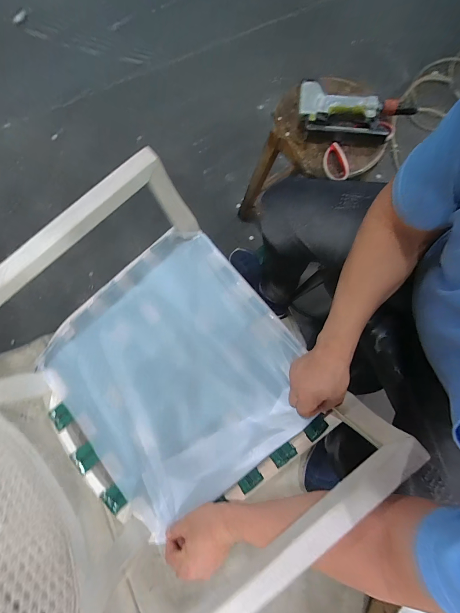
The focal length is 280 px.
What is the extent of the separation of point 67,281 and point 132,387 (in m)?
0.662

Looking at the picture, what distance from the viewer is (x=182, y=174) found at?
1102mm

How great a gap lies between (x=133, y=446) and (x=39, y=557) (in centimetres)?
18.5

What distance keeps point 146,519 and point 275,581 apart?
281mm

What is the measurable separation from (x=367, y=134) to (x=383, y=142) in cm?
4.7

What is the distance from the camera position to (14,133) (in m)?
1.163

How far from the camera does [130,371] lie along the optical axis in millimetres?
548

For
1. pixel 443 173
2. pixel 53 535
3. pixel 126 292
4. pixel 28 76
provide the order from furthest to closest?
pixel 28 76, pixel 126 292, pixel 53 535, pixel 443 173

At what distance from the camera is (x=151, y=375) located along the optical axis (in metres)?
0.548

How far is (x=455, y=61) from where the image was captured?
42.23 inches

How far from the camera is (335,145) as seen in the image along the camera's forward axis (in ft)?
1.999

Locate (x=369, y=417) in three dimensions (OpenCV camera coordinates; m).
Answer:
(0.209, 0.167, 0.420)

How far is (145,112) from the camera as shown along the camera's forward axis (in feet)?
4.170

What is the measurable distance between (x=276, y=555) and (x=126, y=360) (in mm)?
389

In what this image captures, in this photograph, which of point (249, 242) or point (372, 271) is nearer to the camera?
point (372, 271)

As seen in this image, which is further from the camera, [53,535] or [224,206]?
[224,206]

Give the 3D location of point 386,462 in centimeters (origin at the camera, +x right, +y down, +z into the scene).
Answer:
(18.9, 18.9, 33.9)

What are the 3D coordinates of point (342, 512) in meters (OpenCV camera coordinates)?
(0.131, 0.241, 0.327)

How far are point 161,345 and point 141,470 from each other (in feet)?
0.750

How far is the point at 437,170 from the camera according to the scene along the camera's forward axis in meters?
0.281

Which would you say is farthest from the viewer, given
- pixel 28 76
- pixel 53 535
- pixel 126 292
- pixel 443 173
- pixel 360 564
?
pixel 28 76

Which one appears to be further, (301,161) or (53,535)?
(301,161)

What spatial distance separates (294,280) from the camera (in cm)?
73.2
